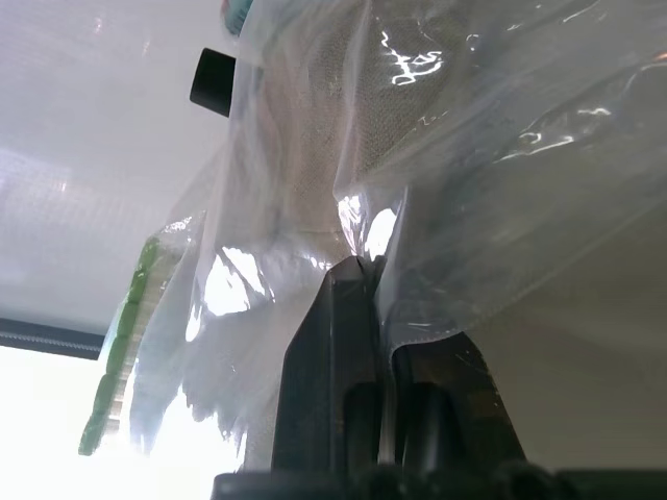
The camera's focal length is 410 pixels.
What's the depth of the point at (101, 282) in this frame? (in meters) ~0.605 meters
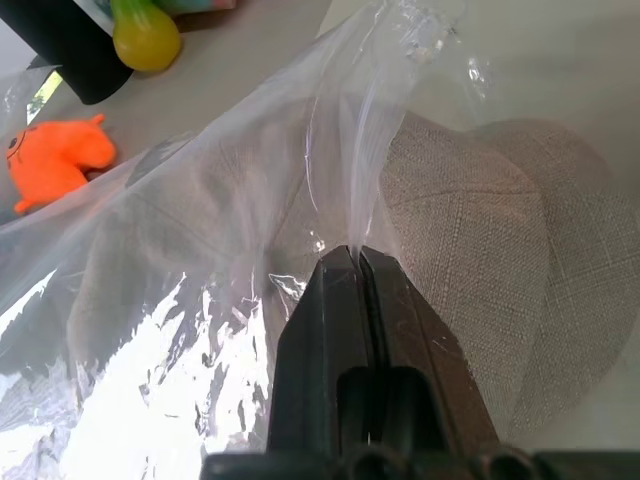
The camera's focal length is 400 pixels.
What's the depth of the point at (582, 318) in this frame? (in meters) ~0.131 meters
